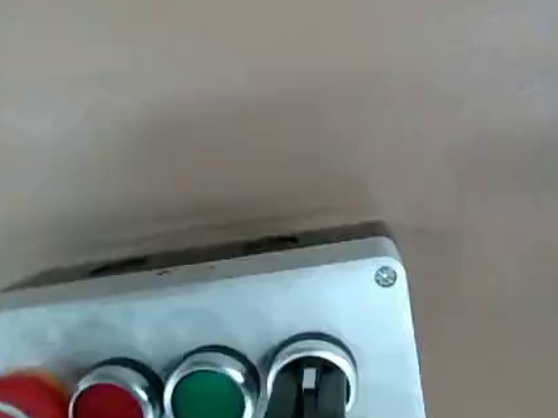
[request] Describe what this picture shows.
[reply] A light grey control box with a row of red and green buttons and a black rotary knob sits on a plain brownish surface, with the lower part of the box cut off by the photo's edge.
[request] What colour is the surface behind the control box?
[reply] Brownish beige
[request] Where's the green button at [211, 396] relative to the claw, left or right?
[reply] left
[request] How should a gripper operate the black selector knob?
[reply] Grip the raised black handle from both sides and turn it gently without pulling on it.
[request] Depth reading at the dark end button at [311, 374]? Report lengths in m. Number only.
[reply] 0.152
